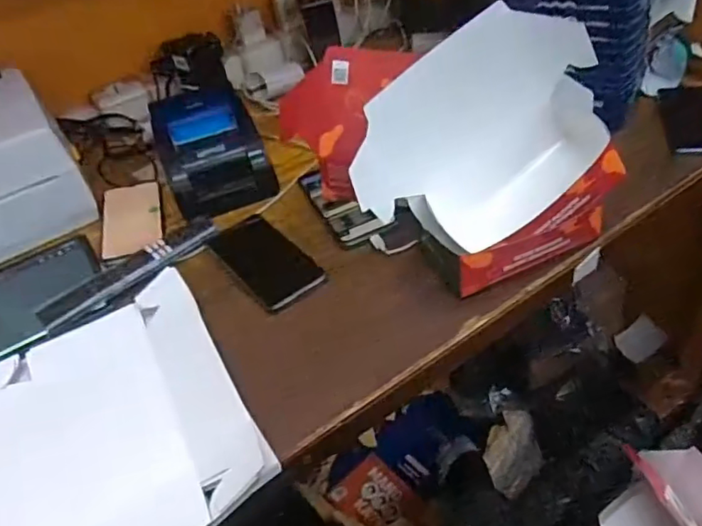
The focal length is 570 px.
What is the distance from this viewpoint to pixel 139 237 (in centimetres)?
76.2

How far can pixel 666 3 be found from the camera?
0.71m

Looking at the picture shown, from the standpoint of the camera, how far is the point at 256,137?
0.78 meters

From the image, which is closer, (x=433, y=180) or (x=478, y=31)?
(x=478, y=31)

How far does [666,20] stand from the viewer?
0.72 metres

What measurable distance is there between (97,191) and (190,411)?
449 millimetres

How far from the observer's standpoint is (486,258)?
0.55 metres

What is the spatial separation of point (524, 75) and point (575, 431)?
732 mm

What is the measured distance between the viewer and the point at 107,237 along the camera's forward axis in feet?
2.51

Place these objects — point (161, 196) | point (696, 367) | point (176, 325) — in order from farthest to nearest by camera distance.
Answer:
point (696, 367) > point (161, 196) > point (176, 325)

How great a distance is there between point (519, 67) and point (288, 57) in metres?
0.61

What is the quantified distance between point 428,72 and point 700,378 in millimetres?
987

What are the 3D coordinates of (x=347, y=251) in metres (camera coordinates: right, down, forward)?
(-0.001, -0.013, 0.673)

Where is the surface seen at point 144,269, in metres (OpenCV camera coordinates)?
(-0.232, 0.008, 0.699)

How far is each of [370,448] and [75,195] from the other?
25.73 inches

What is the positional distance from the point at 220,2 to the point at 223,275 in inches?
23.83

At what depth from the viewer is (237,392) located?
529mm

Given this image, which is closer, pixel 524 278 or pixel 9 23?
pixel 524 278

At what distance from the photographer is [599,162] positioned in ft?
1.70

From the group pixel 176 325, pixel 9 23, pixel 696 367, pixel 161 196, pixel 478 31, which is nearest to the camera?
pixel 478 31

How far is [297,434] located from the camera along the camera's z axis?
518mm

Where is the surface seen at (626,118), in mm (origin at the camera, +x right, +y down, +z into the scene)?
(384, -202, 752)

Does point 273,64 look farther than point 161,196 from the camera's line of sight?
Yes
